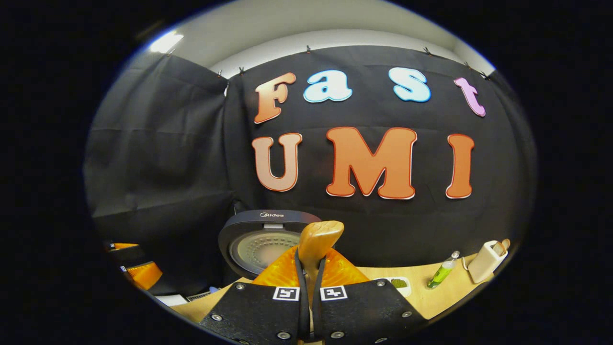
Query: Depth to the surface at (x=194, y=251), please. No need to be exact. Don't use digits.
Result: fifty-seven centimetres
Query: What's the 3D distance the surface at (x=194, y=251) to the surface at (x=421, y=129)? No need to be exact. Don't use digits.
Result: one hundred twenty-eight centimetres
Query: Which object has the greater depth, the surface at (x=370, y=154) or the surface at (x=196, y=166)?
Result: the surface at (x=196, y=166)
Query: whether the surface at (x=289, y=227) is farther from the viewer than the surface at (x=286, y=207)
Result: no
